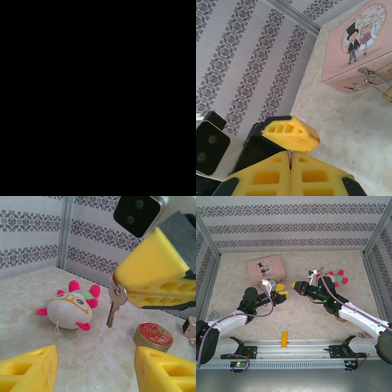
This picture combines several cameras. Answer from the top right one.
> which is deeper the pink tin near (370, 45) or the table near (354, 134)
table
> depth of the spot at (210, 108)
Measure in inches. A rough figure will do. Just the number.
25
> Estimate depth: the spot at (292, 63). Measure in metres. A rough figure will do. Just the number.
0.78
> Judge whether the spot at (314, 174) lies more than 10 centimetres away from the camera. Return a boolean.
false
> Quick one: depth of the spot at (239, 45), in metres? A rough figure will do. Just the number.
0.67
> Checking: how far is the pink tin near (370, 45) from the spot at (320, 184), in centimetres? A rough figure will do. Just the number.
33
